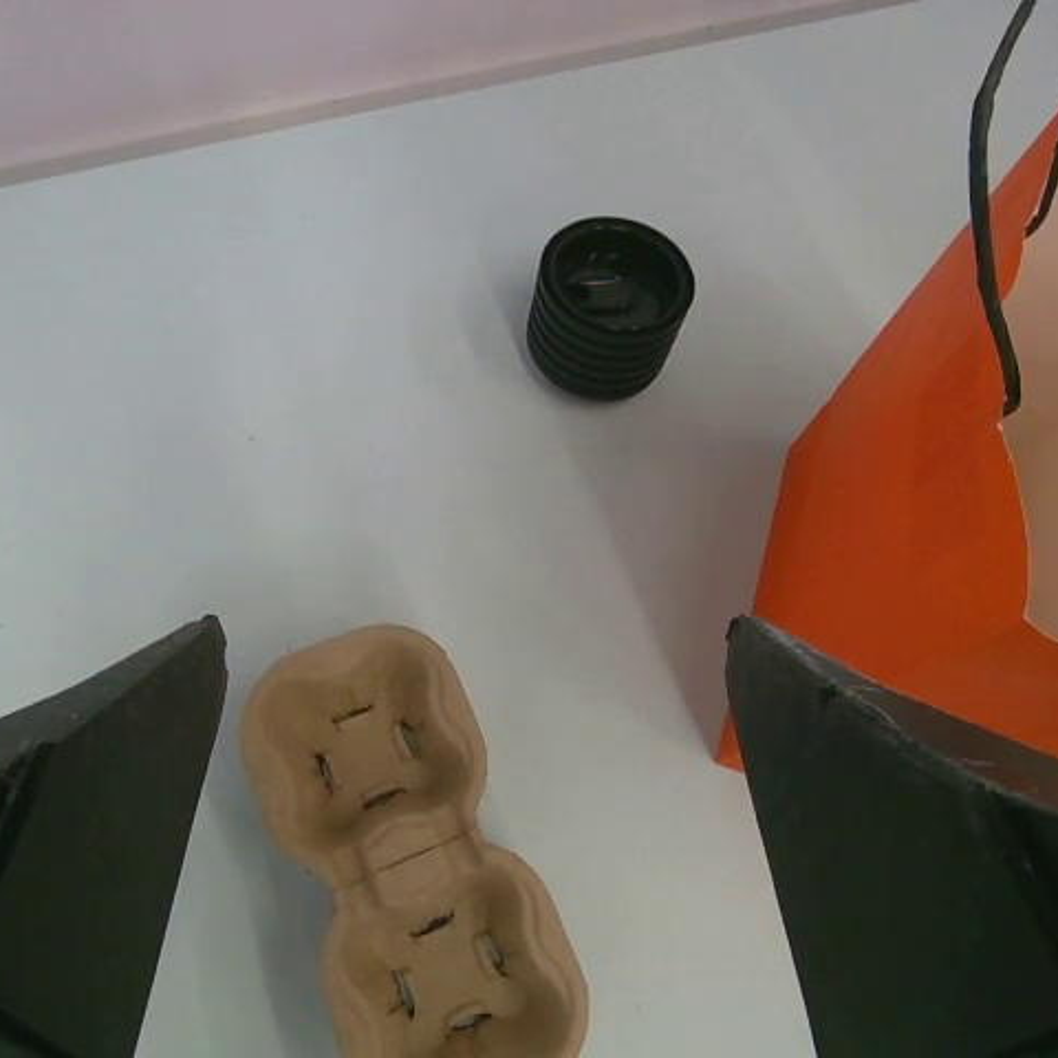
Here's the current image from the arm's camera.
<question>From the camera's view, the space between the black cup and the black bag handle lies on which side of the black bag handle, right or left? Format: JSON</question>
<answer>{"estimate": "left"}</answer>
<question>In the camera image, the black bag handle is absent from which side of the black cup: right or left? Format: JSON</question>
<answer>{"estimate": "left"}</answer>
